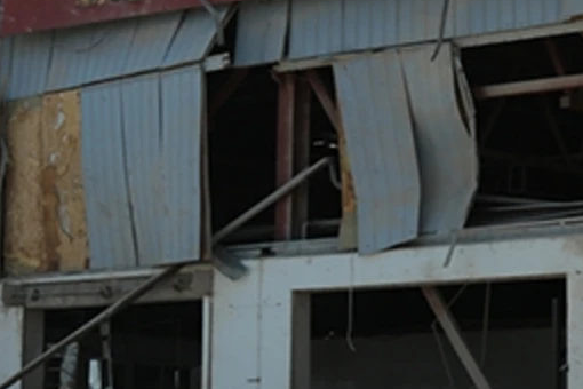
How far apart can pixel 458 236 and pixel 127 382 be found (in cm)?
1431

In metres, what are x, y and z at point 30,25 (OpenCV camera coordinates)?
(-3.81, -2.46, 27.09)

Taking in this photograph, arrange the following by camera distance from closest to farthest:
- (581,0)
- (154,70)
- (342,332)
(581,0)
(154,70)
(342,332)

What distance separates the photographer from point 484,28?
73.8 feet

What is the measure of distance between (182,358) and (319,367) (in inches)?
171

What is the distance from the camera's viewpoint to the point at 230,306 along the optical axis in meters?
24.4

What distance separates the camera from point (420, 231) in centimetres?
2287

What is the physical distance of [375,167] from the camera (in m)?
23.3

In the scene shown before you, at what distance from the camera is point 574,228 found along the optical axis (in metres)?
21.4

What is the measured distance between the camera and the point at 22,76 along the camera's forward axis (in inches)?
1086

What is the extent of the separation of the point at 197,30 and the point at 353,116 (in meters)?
2.89

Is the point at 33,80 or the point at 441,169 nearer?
the point at 441,169

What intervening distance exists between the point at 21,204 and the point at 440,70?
748 centimetres

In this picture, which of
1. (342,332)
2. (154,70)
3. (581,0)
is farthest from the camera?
(342,332)

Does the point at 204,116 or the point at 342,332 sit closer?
the point at 204,116

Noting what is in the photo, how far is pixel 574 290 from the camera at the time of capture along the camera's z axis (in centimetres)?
2115

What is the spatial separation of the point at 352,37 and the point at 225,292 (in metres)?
3.79

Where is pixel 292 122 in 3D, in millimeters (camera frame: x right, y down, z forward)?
(8, -957, 24718)

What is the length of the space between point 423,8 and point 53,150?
6.62 metres

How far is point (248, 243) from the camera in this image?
2675cm

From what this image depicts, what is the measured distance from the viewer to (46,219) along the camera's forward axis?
26.9 m

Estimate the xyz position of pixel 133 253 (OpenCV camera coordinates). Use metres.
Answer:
(-2.19, 0.81, 25.69)

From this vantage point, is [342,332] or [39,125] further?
[342,332]
